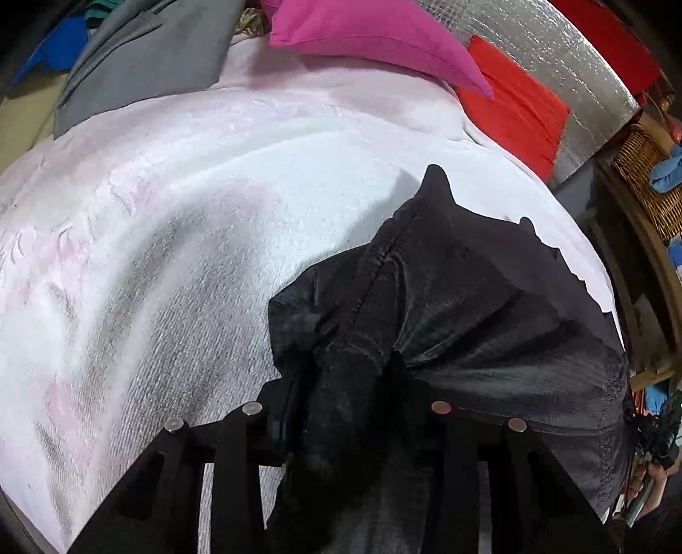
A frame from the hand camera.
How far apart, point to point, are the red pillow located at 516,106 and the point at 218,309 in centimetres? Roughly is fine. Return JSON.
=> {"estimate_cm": 85}
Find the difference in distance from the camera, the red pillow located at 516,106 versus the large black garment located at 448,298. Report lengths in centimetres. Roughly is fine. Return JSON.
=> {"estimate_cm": 35}
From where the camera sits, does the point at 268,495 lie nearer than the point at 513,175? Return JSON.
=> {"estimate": true}
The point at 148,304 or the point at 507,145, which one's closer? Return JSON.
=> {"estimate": "point at 148,304"}
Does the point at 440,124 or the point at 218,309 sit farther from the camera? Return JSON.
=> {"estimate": "point at 440,124"}
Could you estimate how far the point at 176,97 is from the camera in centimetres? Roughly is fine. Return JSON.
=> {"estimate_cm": 21}
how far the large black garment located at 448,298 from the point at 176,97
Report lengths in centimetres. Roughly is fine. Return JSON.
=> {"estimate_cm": 36}
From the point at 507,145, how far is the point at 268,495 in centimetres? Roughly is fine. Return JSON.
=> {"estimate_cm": 79}
